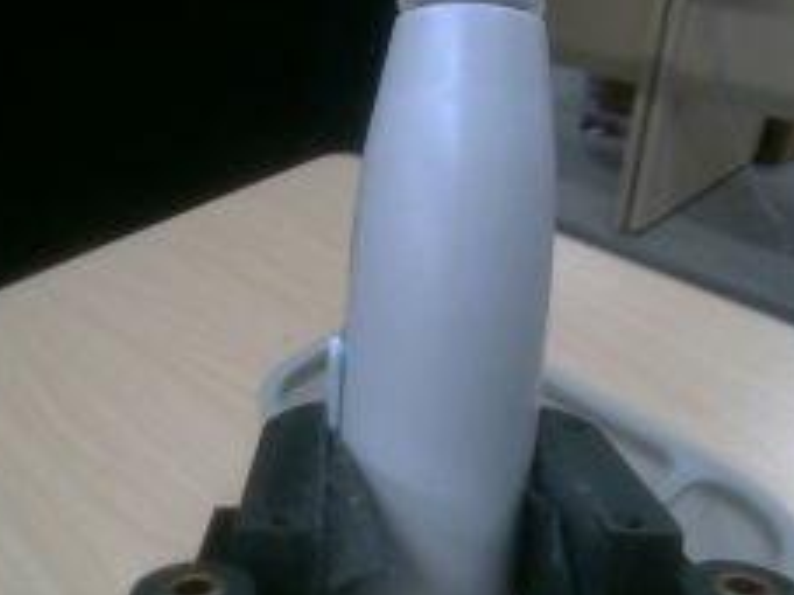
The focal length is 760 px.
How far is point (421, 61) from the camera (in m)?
0.087
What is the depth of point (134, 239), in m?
0.544
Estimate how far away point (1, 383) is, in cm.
42.6
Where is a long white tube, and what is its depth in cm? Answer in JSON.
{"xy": [452, 236], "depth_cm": 8.6}
